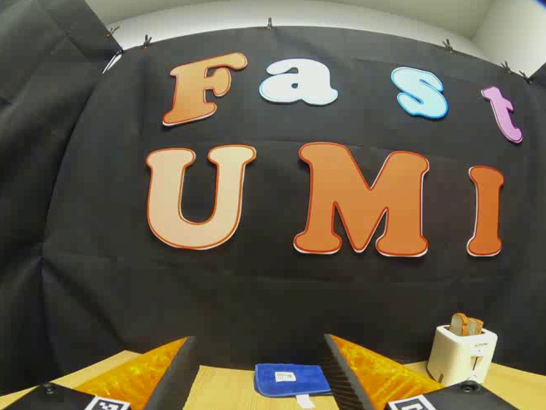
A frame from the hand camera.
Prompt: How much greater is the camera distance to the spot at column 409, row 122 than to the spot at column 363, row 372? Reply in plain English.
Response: Behind the spot at column 363, row 372, at a greater camera distance, sits the spot at column 409, row 122, by 599 mm.

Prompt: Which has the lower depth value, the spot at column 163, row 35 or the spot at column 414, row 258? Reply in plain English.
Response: In the depth comparison of the spot at column 163, row 35 and the spot at column 414, row 258, the closer one is the spot at column 414, row 258.

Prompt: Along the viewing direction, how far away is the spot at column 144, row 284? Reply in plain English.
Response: The depth of the spot at column 144, row 284 is 620 mm.

